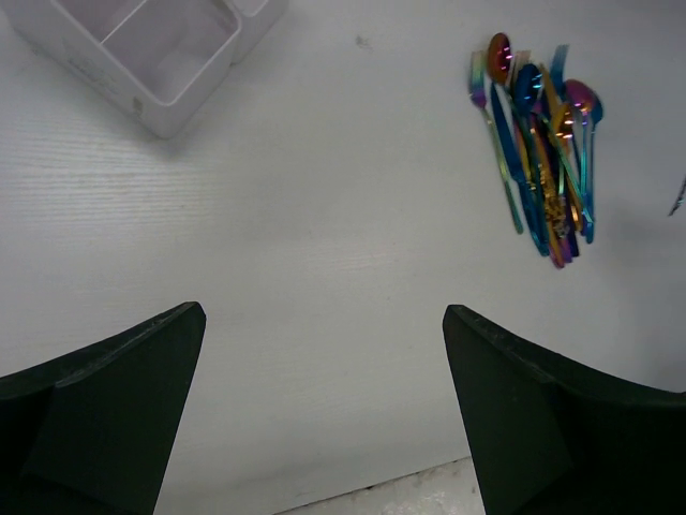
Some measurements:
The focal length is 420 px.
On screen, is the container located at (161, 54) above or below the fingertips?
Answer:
above
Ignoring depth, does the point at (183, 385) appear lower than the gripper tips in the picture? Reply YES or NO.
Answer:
YES
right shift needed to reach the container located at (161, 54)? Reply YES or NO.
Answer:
NO
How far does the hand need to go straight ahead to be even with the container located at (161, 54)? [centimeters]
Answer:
26.4
